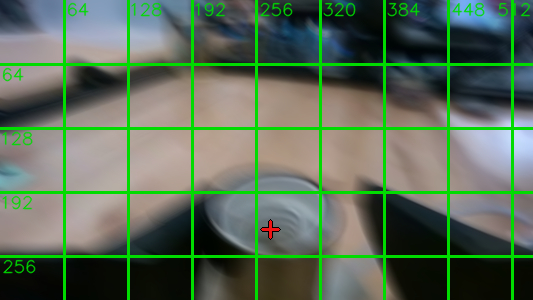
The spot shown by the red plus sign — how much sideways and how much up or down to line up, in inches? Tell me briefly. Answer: Just 0.4 in left and 0.2 in down.
